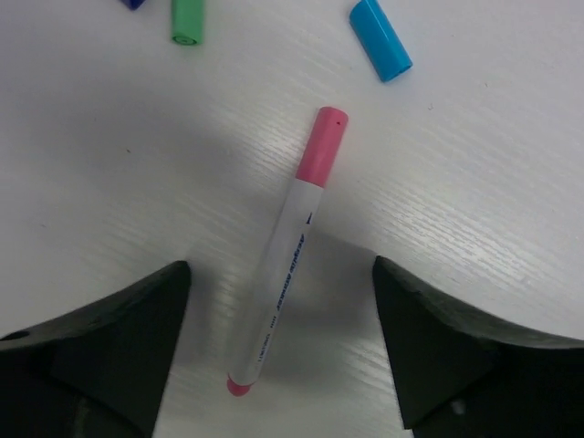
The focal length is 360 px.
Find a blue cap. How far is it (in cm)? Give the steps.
Position in the image: (381, 45)
Edges: (363, 47), (393, 30)
Apparent span = √((393 − 363)² + (47 − 30)²) = 34 px
Physical span ≈ 1.2 cm
Distance = focal length × physical span ÷ apparent span = 360 × 1.2 ÷ 34 = 12.7 cm
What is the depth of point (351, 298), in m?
0.15
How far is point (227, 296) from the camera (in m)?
0.15
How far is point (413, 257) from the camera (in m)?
0.15
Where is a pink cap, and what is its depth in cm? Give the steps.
Position in the image: (331, 120)
Edges: (310, 182), (336, 109)
Apparent span = √((336 − 310)² + (182 − 109)²) = 77 px
Physical span ≈ 3.0 cm
Distance = focal length × physical span ÷ apparent span = 360 × 3.0 ÷ 77 = 14.0 cm
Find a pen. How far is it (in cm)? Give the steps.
Position in the image: (278, 265)
Edges: (232, 394), (333, 108)
Apparent span = √((333 − 232)² + (394 − 108)²) = 303 px
Physical span ≈ 12.4 cm
Distance = focal length × physical span ÷ apparent span = 360 × 12.4 ÷ 303 = 14.7 cm
